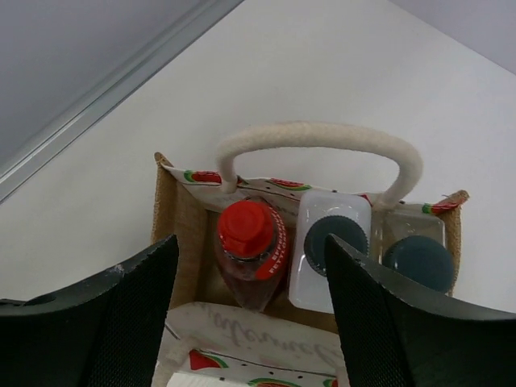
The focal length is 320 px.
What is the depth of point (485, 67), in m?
0.41
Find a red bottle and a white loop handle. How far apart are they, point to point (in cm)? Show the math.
Red bottle: at (251, 245), depth: about 16.2 cm
White loop handle: at (285, 135), depth: about 11.4 cm
Difference in the image plane: about 4.9 cm
Depth difference = 16.2 - 11.4 = 4.8 cm
Total distance = sqrt(difference in the image plane^2 + depth difference^2) = sqrt(4.9^2 + 4.8^2) = 6.9 cm
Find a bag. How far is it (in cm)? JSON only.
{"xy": [287, 346], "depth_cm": 25.2}
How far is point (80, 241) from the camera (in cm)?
37.1
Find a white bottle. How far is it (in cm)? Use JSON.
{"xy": [335, 213], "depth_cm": 19.7}
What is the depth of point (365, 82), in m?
0.42
